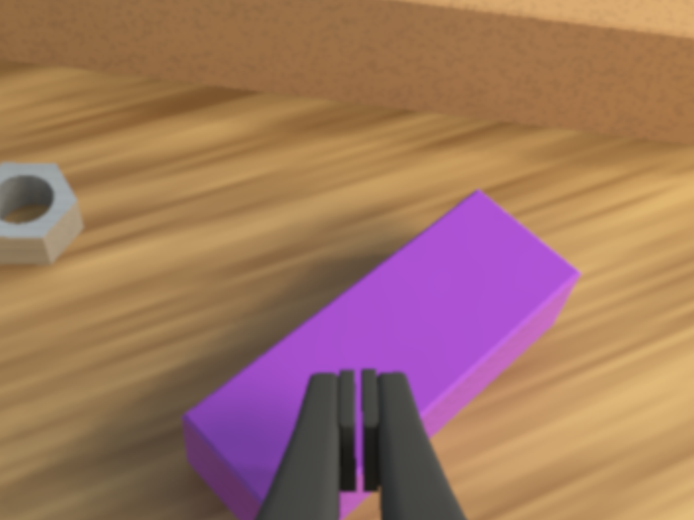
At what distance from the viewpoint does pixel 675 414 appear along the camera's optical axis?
186 millimetres

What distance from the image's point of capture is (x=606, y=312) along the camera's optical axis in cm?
19.8

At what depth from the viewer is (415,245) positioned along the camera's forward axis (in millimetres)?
177

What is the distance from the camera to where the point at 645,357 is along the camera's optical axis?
0.631ft

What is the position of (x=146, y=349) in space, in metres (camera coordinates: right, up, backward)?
(-0.040, -0.018, -0.183)

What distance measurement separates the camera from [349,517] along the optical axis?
0.550 feet

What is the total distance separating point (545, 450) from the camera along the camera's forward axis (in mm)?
179

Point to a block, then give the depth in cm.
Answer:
[389,322], 16.7 cm

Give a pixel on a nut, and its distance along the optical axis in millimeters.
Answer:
(18, 194), 196 millimeters

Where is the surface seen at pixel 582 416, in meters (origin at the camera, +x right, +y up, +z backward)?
(0.047, -0.031, -0.183)

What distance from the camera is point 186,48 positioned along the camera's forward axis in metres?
0.214

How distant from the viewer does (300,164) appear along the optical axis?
21.3 cm
